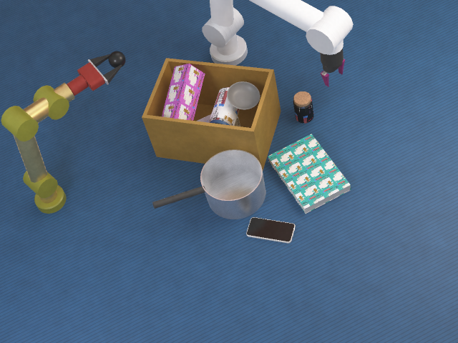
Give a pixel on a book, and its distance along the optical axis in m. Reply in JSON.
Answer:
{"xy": [309, 174], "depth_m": 2.921}

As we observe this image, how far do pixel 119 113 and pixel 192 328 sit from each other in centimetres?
91.1

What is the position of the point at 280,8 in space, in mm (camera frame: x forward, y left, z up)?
(2853, -165, 520)

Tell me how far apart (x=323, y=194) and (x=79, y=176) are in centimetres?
85.5

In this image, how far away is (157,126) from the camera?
9.646 ft

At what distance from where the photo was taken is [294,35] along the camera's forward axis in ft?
10.91

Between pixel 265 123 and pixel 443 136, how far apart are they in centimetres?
59.0

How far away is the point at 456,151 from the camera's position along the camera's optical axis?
2.92 m

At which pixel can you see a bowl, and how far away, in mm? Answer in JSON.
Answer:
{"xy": [243, 95], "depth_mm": 2986}

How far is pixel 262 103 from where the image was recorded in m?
2.88

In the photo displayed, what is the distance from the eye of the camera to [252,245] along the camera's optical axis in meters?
2.83

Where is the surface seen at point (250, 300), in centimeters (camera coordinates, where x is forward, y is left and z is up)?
(272.4, -6.4, -39.2)

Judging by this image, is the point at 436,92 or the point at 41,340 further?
the point at 436,92

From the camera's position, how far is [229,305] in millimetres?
2725

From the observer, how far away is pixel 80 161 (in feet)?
10.29

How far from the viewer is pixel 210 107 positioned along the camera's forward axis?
3.18m

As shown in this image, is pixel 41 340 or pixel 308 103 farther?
pixel 308 103

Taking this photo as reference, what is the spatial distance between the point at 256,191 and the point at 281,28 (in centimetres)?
80.1
